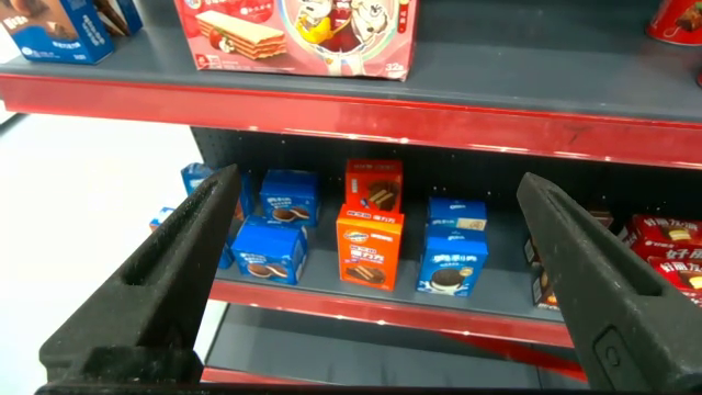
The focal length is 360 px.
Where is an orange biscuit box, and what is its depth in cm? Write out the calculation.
Position in the image: (371, 239)
Edges: (338, 243), (399, 251)
Apparent span = sqrt((399 - 338)^2 + (251 - 243)^2) = 62 px
Actual span: about 10.2 cm
Distance from the camera = focal length * actual span / apparent span = 360 * 10.2 / 62 = 59.2 cm
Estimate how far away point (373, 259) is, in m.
0.623
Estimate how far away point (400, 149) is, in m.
0.780
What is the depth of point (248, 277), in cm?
69.3
